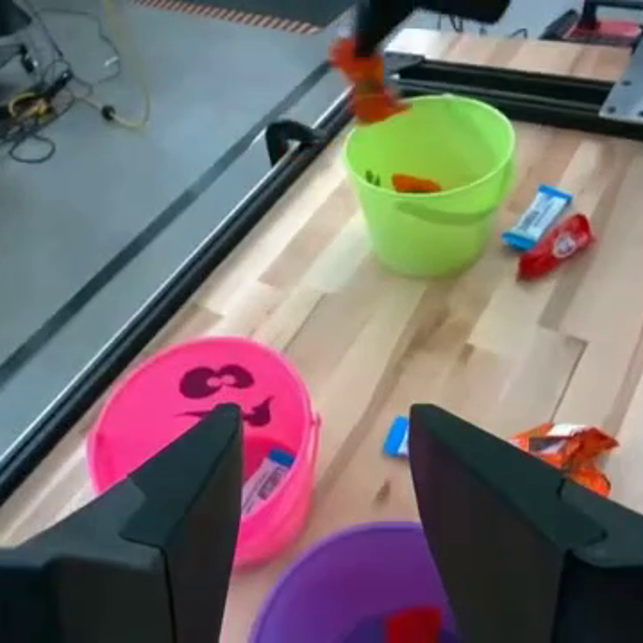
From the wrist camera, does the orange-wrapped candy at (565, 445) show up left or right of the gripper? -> right
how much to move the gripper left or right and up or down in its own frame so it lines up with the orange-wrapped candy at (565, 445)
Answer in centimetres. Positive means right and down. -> 19.0, 15.8
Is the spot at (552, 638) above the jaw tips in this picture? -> no
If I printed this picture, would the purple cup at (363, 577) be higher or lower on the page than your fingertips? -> lower
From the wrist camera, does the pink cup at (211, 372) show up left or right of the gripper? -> left
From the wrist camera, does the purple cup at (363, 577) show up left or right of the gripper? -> right
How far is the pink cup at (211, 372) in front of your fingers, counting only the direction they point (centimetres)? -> 30.0
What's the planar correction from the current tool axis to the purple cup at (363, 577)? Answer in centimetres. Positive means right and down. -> 4.1, 19.5
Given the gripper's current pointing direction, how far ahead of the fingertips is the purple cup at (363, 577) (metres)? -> 0.168
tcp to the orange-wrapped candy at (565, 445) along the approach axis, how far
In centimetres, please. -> 25.1
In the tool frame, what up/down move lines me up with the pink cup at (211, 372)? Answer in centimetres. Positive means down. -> 12.5
